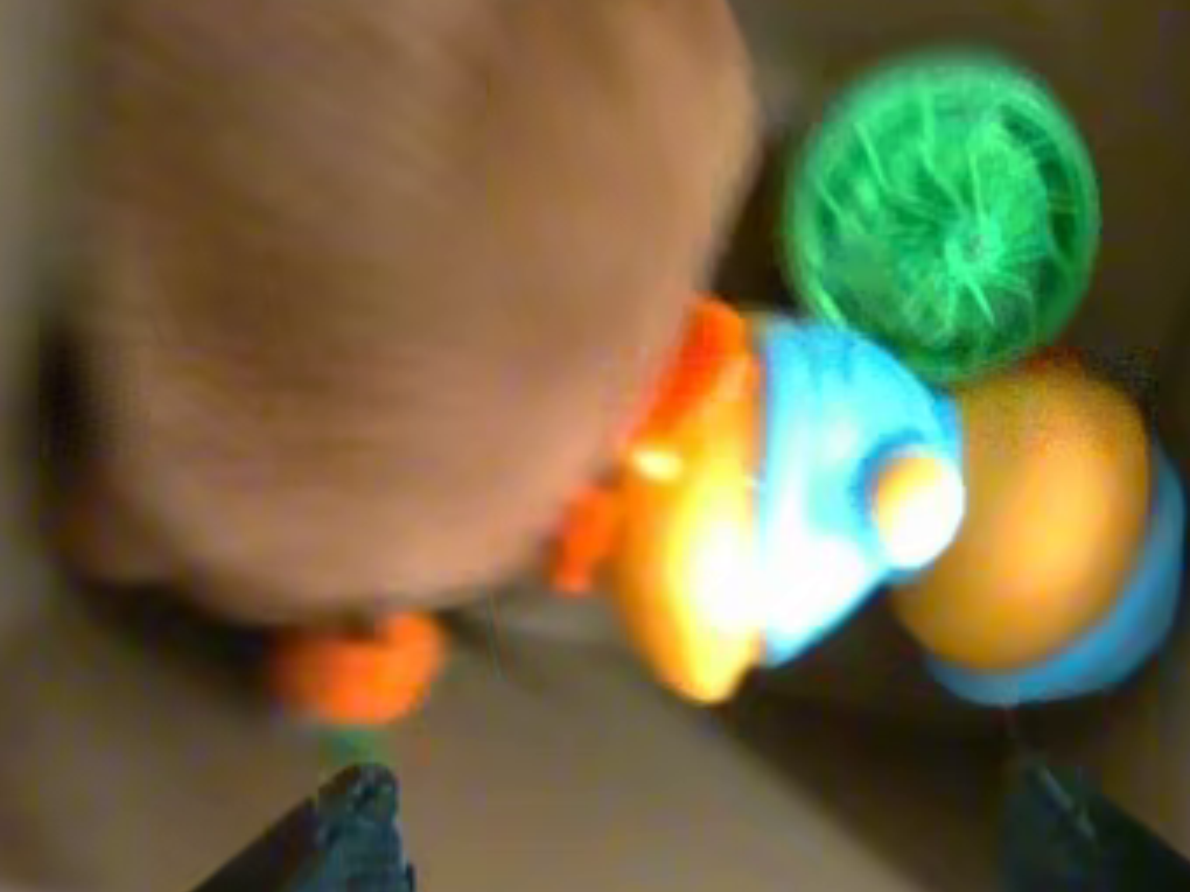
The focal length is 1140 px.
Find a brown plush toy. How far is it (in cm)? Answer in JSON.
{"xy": [425, 113], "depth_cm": 10.7}
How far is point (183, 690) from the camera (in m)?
0.166
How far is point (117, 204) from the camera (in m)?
0.114
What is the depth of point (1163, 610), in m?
0.181
